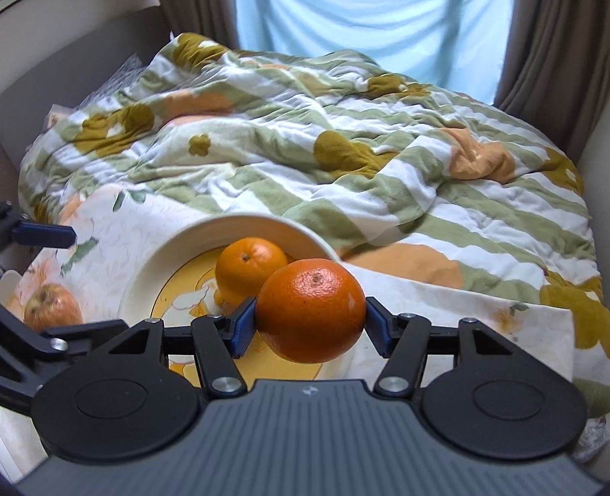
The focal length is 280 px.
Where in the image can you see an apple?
[52, 307]

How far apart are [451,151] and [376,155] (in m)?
0.183

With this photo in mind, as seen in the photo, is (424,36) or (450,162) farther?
(424,36)

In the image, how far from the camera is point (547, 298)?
1.094 feet

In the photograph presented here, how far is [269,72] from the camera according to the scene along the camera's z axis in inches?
30.08

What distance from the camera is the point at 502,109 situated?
0.914 metres

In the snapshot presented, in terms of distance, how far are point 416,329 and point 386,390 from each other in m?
0.035

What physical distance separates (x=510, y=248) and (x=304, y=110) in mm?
598

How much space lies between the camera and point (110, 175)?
0.675 meters

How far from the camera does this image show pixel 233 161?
0.650 m

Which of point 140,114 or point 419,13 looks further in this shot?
point 419,13

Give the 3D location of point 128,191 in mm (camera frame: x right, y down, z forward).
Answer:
(-263, -62, 351)

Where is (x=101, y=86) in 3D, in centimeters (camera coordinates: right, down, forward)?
(-95.2, -68.0, 91.3)

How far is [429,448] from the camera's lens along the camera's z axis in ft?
0.119

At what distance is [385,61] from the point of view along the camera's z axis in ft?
3.649

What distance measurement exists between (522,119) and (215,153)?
1.170 m

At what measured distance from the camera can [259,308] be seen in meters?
0.119

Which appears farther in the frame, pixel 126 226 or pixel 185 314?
pixel 126 226
